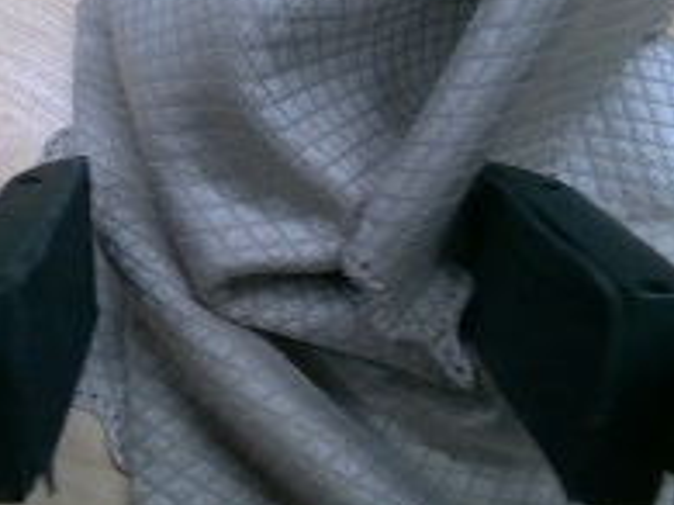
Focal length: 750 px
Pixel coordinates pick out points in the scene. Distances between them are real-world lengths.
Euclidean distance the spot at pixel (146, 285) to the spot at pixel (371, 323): 28 mm
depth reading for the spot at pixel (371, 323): 92 mm
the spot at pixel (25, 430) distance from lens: 67 mm
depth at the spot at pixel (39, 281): 69 mm
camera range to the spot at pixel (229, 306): 93 mm
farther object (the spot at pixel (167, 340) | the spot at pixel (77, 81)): the spot at pixel (77, 81)
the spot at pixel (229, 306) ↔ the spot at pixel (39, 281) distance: 28 mm
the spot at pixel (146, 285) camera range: 94 mm
